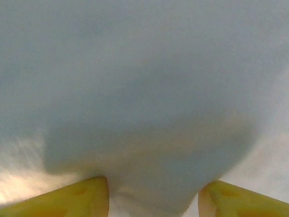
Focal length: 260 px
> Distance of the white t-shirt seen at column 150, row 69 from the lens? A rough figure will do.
roughly 11 centimetres
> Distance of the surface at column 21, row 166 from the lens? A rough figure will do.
roughly 11 centimetres
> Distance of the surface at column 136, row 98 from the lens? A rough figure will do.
roughly 10 centimetres
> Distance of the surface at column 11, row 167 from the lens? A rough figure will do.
roughly 11 centimetres
